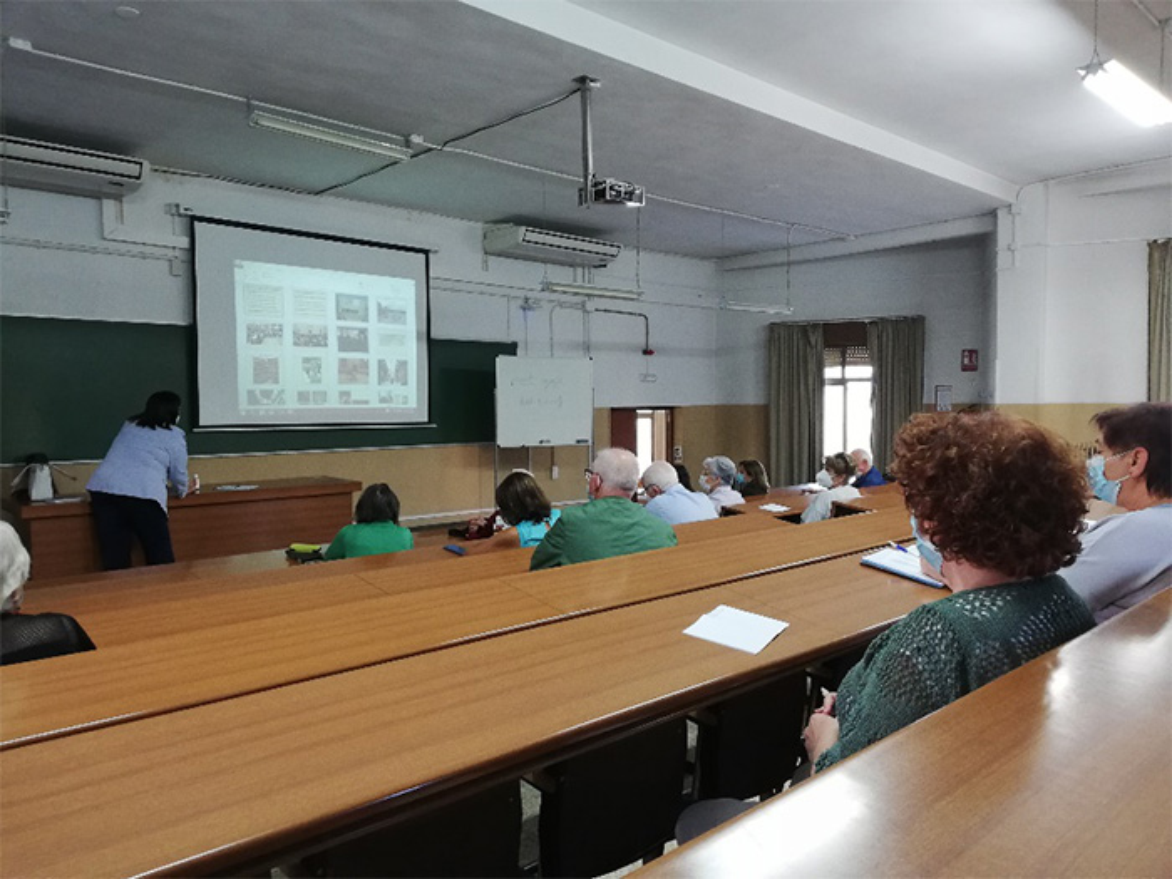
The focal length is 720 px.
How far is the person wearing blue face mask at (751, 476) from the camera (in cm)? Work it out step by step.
Opposite edges: (752, 459), (752, 496)
Actual span ≈ 32.0 cm
Apparent span = 496 - 459 = 37 px
Depth = focal length × actual span / apparent span = 720 × 32.0 / 37 = 622.7 cm
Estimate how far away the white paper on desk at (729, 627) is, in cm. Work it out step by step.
Opposite edges: (683, 633), (788, 623)
Actual span ≈ 22.8 cm
Apparent span = √((788 - 683)² + (633 - 623)²) = 105 px
Depth = focal length × actual span / apparent span = 720 × 22.8 / 105 = 156.3 cm
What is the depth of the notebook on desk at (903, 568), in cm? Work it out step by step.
Opposite edges: (861, 559), (943, 585)
Actual span ≈ 25.6 cm
Apparent span = √((943 - 861)² + (585 - 559)²) = 86 px
Depth = focal length × actual span / apparent span = 720 × 25.6 / 86 = 214.3 cm
